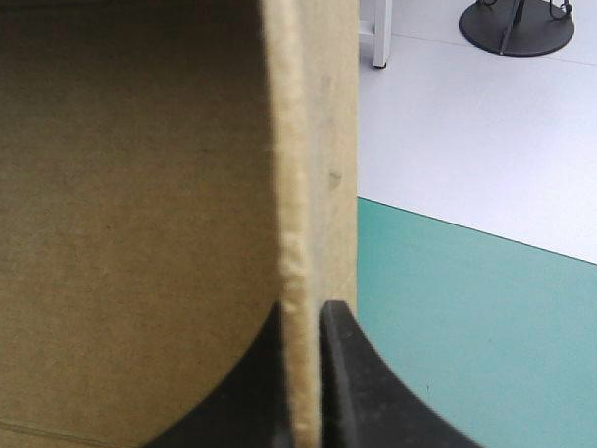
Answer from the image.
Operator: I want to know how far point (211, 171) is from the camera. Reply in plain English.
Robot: Point (211, 171) is at a depth of 17.2 centimetres.
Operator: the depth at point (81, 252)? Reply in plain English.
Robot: Point (81, 252) sits 18.6 centimetres from the camera.
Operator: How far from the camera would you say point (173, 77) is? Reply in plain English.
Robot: Seen from the camera, point (173, 77) lies at a depth of 16.9 centimetres.
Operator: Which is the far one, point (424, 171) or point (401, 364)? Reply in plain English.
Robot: Comparing point (424, 171) with point (401, 364), the object at greater depth is point (424, 171).
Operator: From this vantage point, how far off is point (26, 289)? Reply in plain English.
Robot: Relative to the camera, point (26, 289) sits at a depth of 19.4 centimetres.
